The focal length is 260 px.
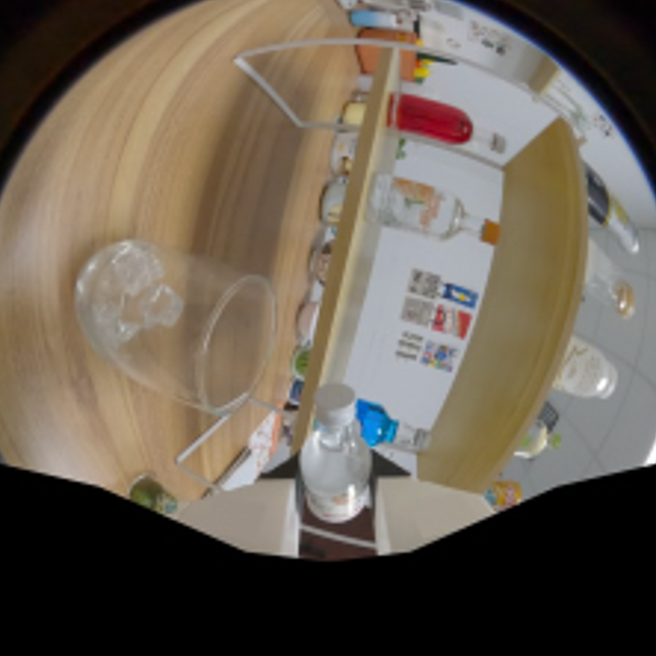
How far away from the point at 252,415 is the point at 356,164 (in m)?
0.49

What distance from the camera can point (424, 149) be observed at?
1.47m

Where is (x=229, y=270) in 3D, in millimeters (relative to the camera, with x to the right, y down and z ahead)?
(-38, -22, 93)

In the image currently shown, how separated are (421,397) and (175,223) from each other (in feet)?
7.28

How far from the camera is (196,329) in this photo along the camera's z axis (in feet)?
0.25

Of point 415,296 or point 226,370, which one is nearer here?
point 226,370

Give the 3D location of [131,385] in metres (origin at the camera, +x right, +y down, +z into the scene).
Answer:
(-0.176, 0.051, 0.177)

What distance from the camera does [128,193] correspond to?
12.2cm

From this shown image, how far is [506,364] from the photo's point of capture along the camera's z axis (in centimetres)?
19.8

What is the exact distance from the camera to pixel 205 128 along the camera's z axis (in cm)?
16.0

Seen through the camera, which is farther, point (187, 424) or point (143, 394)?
point (187, 424)

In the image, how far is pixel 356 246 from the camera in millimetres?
162

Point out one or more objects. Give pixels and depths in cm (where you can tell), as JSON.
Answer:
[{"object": "clear bottle", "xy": [335, 468]}, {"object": "wooden table", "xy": [146, 161], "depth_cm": 12.2}, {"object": "ice-filled glass", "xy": [178, 323]}]

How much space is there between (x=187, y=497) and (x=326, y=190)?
649mm

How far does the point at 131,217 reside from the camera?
135 mm

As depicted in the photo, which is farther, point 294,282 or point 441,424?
point 294,282

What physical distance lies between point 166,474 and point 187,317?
0.957 ft

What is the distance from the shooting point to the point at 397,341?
200.8 centimetres
